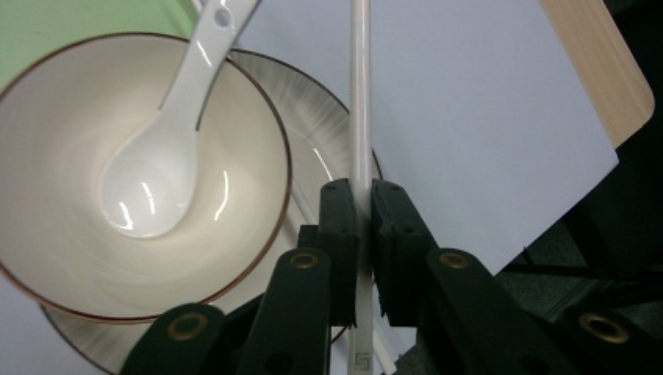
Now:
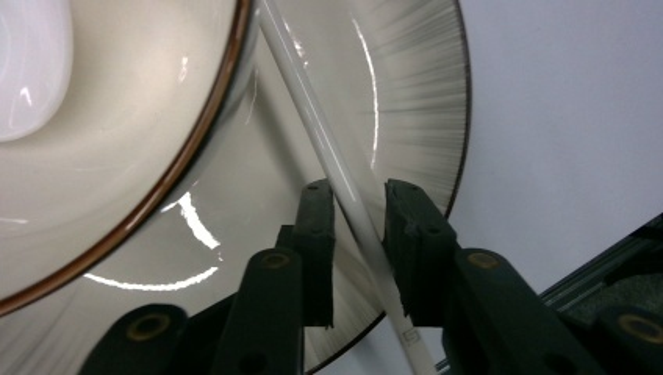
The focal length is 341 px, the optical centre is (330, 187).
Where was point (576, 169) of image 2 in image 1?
[460, 230]
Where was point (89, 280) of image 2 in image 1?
hidden
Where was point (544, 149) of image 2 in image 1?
[439, 219]
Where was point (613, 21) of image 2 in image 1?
[467, 146]
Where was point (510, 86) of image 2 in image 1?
[414, 185]
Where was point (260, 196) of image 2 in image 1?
[275, 258]
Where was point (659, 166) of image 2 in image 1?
[508, 225]
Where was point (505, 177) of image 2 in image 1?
hidden
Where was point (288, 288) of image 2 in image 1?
on the gripper
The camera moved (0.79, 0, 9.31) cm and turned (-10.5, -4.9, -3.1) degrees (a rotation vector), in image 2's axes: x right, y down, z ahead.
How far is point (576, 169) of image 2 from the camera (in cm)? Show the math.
Same point in image 1: (460, 230)
Lens distortion: small
Without the rotation = (460, 230) rotated by (10.5, 4.9, 3.1) degrees = (492, 176)
Parallax in x = 492 − 576 = -84 px
Pixels from centre = 492 − 330 = 162 px
Depth = (focal length × move right − pixels from centre × move ahead) ÷ parallax = (341 × 0.79 − 162 × 9.31) ÷ (-84) = (269.39 − 1508.22) ÷ (-84) = -1238.83 ÷ (-84) = 14.7 cm
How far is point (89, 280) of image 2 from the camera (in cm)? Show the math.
Same point in image 1: hidden, so can't triangulate
Estimated depth ≈ 11.4 cm
